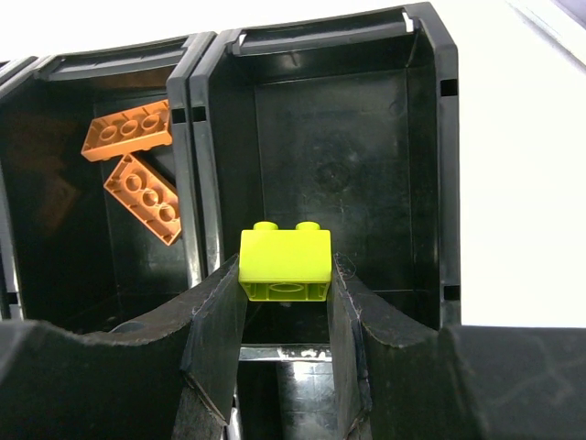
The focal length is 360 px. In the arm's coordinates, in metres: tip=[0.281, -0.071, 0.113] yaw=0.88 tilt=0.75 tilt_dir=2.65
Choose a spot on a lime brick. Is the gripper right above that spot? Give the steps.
Lime brick: pixel (285, 262)
Where the gripper would land: (287, 262)
Error right in the picture ≈ 0.003 m
Error up in the picture ≈ 0.004 m
Picture right, in the arm's axes = (cos(yaw), sin(yaw)) = (cos(0.88), sin(0.88)) = (0.637, 0.771)
Picture up, in the arm's axes = (-sin(yaw), cos(yaw)) = (-0.771, 0.637)
Move = error right * picture right + error up * picture up = 0.003 * (0.637, 0.771) + 0.004 * (-0.771, 0.637) = (-0.001, 0.005) m
Goal = tip + move = (0.281, -0.071) + (-0.001, 0.005) = (0.280, -0.066) m
Distance to move = sqrt((-0.001)^2 + 0.005^2) = 0.005 m
Lined up (within 0.02 m)? 0.005 < 0.02, so yes
